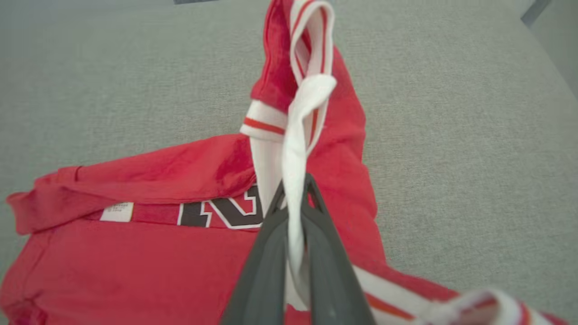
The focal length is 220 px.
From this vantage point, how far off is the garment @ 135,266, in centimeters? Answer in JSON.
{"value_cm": 17.0}

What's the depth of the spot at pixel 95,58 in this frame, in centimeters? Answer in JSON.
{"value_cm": 26.3}

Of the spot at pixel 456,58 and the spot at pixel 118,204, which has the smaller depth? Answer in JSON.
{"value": "spot at pixel 118,204"}

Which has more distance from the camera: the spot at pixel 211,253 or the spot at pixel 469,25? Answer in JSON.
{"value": "spot at pixel 469,25"}

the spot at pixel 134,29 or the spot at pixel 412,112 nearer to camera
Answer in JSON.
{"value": "spot at pixel 412,112"}

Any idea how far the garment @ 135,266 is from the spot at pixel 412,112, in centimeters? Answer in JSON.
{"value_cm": 28.3}

